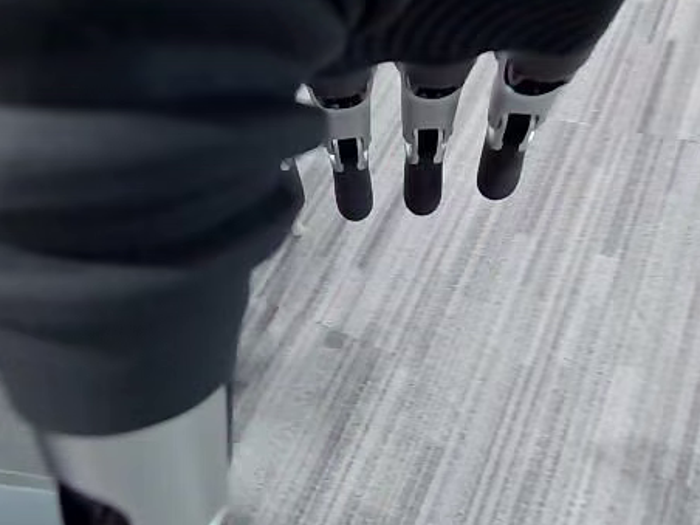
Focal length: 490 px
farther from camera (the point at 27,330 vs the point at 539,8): point at 539,8
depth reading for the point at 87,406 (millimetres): 60
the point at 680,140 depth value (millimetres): 747
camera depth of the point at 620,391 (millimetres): 578
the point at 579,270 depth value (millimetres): 668
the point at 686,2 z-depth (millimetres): 899
